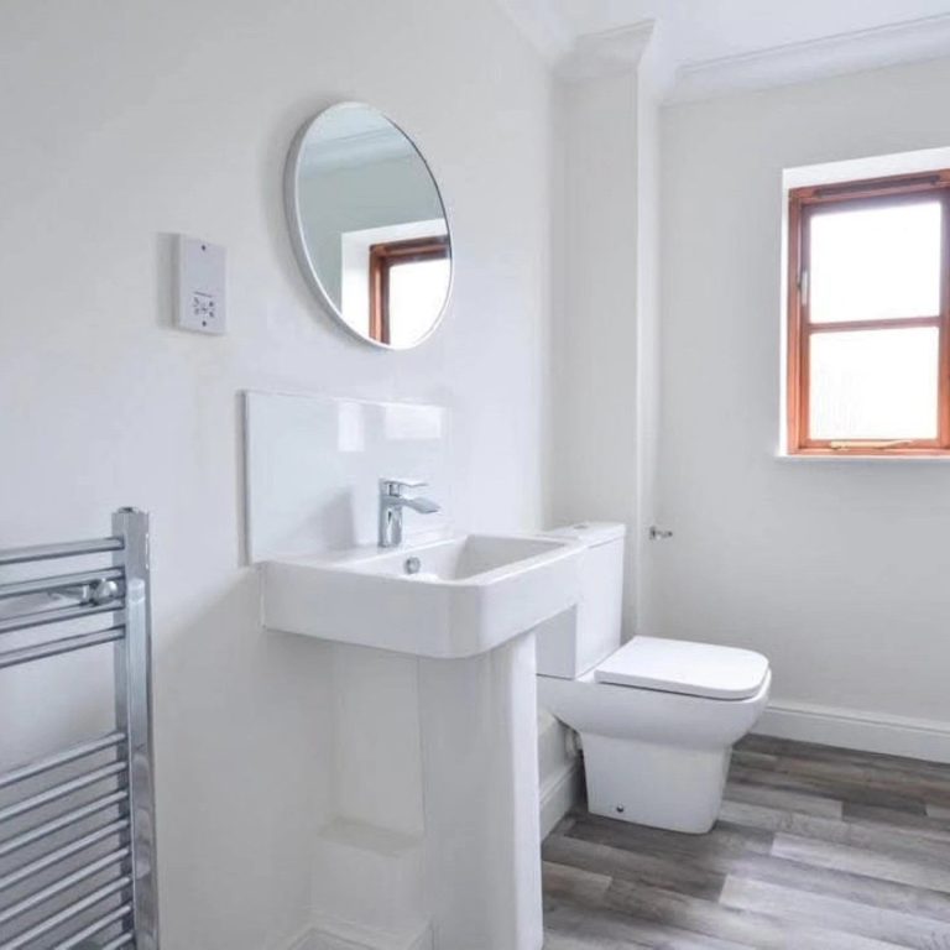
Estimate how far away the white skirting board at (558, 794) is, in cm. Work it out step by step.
Opposite edges: (580, 758), (543, 841)
Real size ≈ 25.6 cm
Size in the image = √((580 - 543)² + (841 - 758)²) = 91 px
Focal length ≈ 760 px
Distance = focal length · real size / size in the image = 760 · 25.6 / 91 = 213.8 cm
